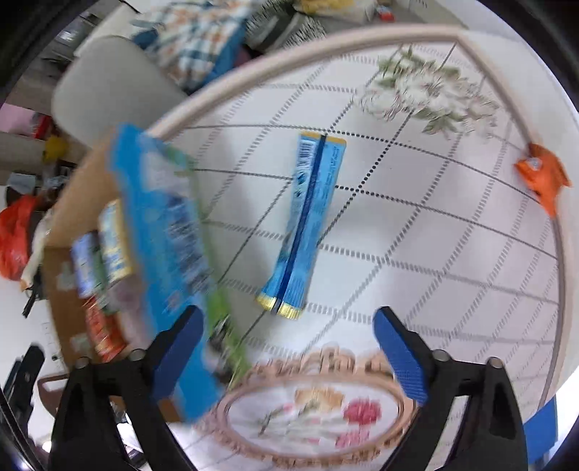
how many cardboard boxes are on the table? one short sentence There is one cardboard box on the table.
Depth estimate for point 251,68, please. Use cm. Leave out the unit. 21.5
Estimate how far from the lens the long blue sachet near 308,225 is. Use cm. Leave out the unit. 18.7
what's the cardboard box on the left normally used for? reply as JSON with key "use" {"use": "holding and storing items"}
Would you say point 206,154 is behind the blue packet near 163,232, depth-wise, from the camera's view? yes
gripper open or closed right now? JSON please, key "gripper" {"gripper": "open"}
